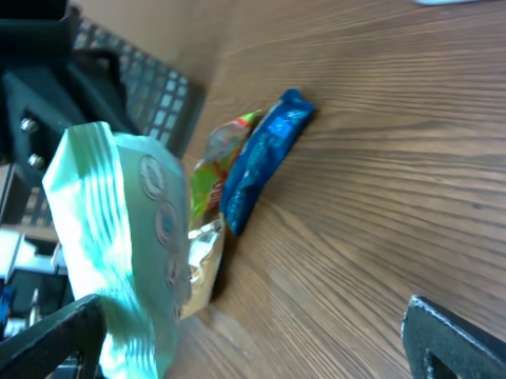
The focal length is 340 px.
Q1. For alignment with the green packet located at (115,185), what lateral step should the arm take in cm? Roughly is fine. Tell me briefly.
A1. Looks like 3 cm to the left.

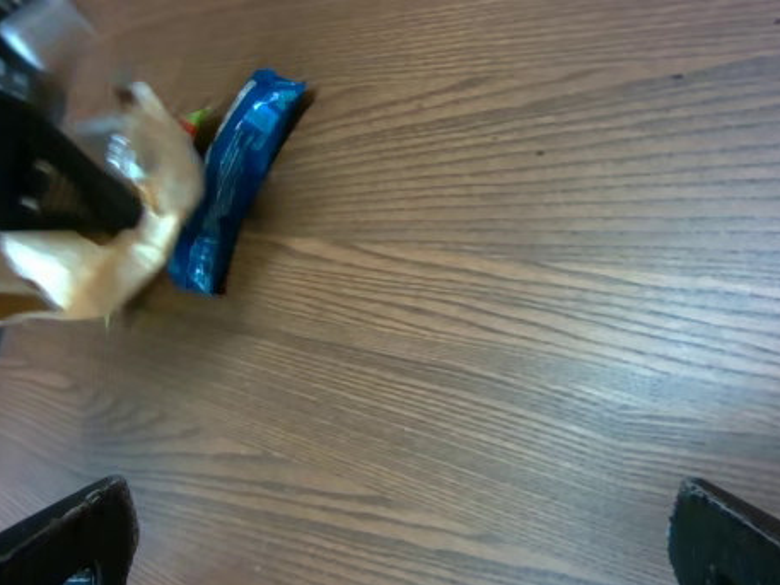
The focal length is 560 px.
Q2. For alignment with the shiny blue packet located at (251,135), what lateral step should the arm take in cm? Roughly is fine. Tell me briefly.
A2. Looks like 12 cm to the left.

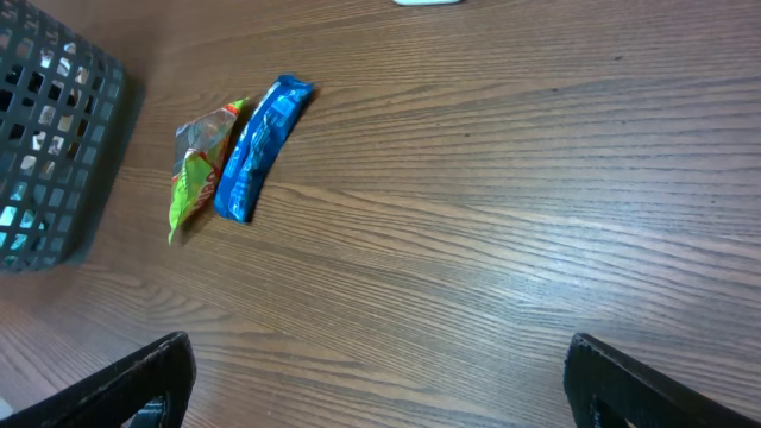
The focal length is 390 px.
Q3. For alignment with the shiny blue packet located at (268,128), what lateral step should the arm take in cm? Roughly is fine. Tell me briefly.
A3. Looks like 13 cm to the left.

